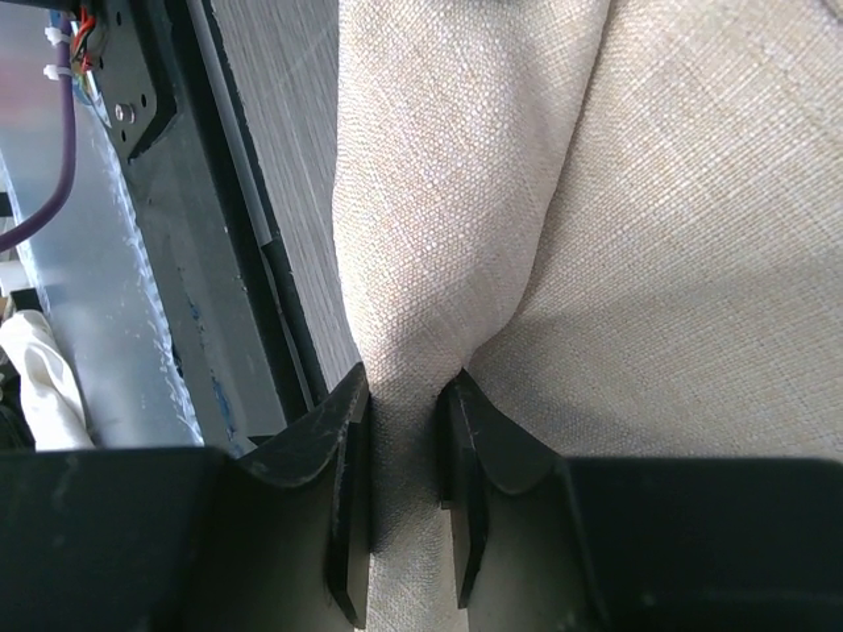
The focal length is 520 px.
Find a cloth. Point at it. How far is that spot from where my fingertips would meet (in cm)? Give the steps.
Where the fingertips would meet: at (413, 377), depth ≈ 14.9 cm
Cloth: at (50, 400), depth ≈ 53.5 cm
Forward = object depth - fingertip depth = 53.5 - 14.9 = 38.6 cm
Right of the fingertips ≈ -38.8 cm
Down from the fingertips ≈ 7.2 cm
Straight-line distance = √(forward² + right² + down²) = √(38.6² + (-38.8)² + 7.2²) = 55.2 cm
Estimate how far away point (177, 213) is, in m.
0.27
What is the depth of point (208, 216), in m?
0.24
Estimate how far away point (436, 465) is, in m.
0.13
